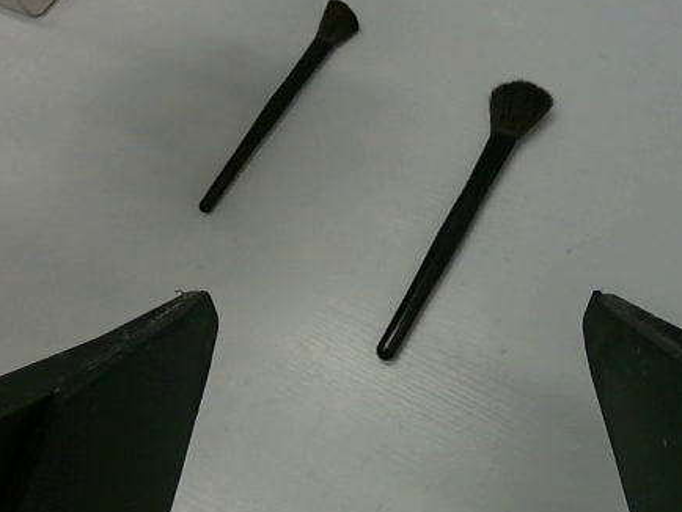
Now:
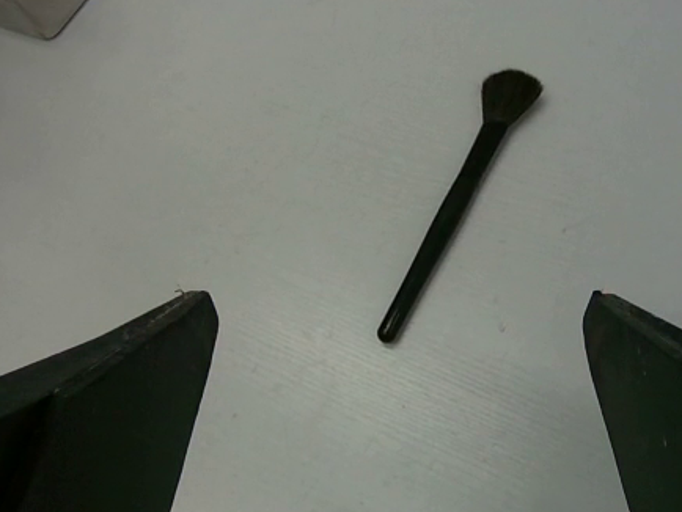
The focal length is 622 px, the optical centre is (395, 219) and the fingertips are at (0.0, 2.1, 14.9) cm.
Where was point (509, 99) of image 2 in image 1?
[519, 112]
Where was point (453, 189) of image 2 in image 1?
[457, 204]
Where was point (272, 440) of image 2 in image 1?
[265, 456]
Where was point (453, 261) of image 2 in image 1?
[455, 278]
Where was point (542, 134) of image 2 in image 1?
[551, 149]
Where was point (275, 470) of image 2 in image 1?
[268, 486]
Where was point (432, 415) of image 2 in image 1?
[430, 436]
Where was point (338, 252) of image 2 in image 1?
[338, 263]
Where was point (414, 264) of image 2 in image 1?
[415, 281]
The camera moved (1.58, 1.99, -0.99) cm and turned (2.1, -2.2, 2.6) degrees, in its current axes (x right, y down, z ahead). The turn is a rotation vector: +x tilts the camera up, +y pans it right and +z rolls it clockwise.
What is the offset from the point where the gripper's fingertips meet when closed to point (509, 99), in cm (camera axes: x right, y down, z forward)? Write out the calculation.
Same point in image 1: (519, 112)
Lens distortion: small
Corrected for the turn = (519, 112) rotated by (-2.1, 2.2, -2.6) degrees = (539, 128)
Disparity in x = 539 - 509 = 30 px
Pixels from centre = 539 - 395 = 144 px
Depth = (focal length * move right - pixels from centre * move ahead) / disparity = (622 * 1.58 - 144 * (-0.99)) / 30 = (982.76 - (-142.56)) / 30 = 1125.32 / 30 = 37.5 cm
Right of the camera = (x - centre x) * depth / focal length = (509 - 395) * 37.5 / 622 = 6.9 cm
Down from the camera = (y - centre y) * depth / focal length = (99 - 219) * 37.5 / 622 = -7.2 cm
From the fingertips = (right, down, depth) - fingertips = (6.9, -7.2, 37.5) - (0.0, 2.1, 14.9) = (6.9, -9.3, 22.6) cm
Would closing now pinch that exact spot? no
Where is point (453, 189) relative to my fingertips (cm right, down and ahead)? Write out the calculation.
Same point in image 1: (457, 204)
Lens distortion: small
Corrected for the turn = (457, 204) rotated by (-2.1, 2.2, -2.6) degrees = (481, 223)
Disparity in y = 223 - 189 = 34 px
Pixels from centre = 223 - 219 = 4 px
Depth = (focal length * move down - pixels from centre * move ahead) / disparity = (622 * 1.99 - 4 * (-0.99)) / 34 = (1237.78 - (-3.96)) / 34 = 1241.74 / 34 = 36.5 cm
Right of the camera = (x - centre x) * depth / focal length = (453 - 395) * 36.5 / 622 = 3.4 cm
Down from the camera = (y - centre y) * depth / focal length = (189 - 219) * 36.5 / 622 = -1.8 cm
From the fingertips = (right, down, depth) - fingertips = (3.4, -1.8, 36.5) - (0.0, 2.1, 14.9) = (3.4, -3.9, 21.6) cm
Would closing now pinch that exact spot? no
